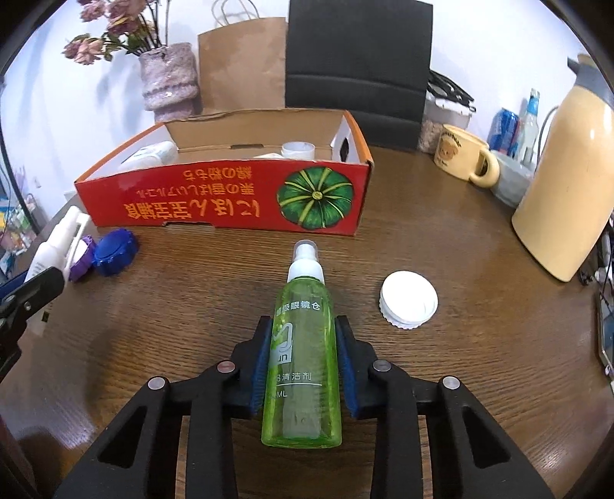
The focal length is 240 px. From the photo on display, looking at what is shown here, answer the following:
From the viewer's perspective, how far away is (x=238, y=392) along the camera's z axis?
0.07 meters

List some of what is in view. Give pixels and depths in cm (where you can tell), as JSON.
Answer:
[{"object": "green spray bottle", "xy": [303, 346], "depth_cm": 9.2}, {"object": "white cap", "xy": [409, 303], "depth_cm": 13.7}, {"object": "yellow mug", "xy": [461, 156], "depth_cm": 29.6}, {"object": "cream thermos", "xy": [568, 180]}, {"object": "box", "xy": [215, 207], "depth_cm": 18.9}]

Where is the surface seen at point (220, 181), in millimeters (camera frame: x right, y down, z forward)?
(-65, -61, 168)

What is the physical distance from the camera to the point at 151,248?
190mm

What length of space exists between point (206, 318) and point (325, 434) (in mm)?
110

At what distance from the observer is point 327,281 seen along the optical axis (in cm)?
16.9

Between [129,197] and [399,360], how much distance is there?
0.27m

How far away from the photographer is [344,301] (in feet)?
0.52

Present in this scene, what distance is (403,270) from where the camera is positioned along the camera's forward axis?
0.583 ft

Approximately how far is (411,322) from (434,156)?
373mm

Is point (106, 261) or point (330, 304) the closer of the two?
point (330, 304)

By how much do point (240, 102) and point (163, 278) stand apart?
402 millimetres

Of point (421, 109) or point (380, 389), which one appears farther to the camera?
point (421, 109)

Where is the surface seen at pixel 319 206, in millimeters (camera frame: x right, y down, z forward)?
(13, -42, 181)

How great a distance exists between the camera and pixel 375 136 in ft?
1.23

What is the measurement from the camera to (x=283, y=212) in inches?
7.42

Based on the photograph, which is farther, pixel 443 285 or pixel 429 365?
pixel 443 285

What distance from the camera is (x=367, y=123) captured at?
361mm
